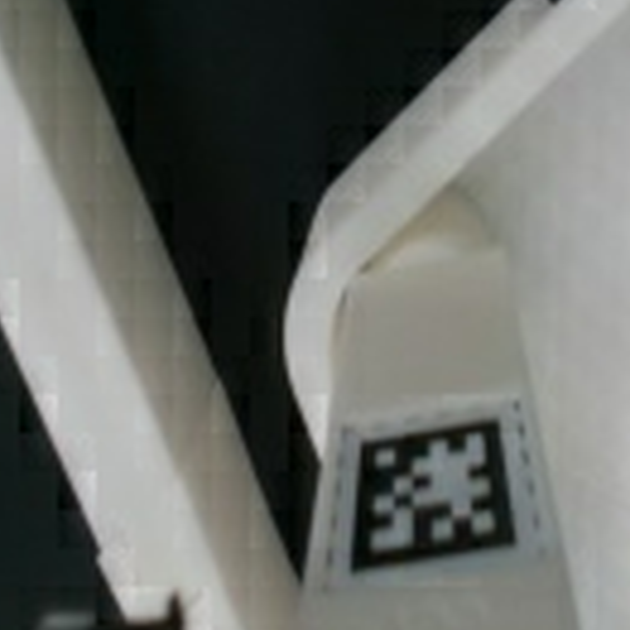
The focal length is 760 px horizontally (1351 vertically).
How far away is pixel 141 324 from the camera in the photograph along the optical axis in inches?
6.70

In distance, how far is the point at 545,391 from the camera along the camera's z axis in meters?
0.178

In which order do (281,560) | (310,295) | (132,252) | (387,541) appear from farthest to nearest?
(281,560) → (132,252) → (310,295) → (387,541)

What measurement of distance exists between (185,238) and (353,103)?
45 millimetres

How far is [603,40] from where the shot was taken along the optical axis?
0.525 feet

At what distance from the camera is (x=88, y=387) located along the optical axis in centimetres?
16.4

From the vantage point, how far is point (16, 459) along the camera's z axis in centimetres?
20.6

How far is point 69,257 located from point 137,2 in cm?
3.9

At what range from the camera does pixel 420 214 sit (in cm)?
15.7

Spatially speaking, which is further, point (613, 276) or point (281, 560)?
point (281, 560)

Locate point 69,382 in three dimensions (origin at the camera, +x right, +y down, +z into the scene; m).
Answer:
(-0.050, 0.008, 0.164)

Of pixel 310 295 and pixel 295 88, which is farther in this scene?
pixel 295 88

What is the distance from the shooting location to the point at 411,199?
0.483ft

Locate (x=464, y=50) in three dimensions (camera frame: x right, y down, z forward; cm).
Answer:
(3.3, -3.3, 16.4)

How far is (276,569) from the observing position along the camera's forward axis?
0.193 metres

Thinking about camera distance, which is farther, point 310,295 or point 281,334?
point 281,334

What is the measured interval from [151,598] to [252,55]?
0.233 feet

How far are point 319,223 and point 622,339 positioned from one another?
0.073 m

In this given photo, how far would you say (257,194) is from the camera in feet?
0.597

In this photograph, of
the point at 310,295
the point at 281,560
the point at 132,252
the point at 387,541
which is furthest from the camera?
the point at 281,560

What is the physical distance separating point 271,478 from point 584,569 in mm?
80

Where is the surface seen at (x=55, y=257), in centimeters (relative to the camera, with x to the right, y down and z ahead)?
(-5.1, -0.7, 15.9)

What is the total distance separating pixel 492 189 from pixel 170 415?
7.7cm
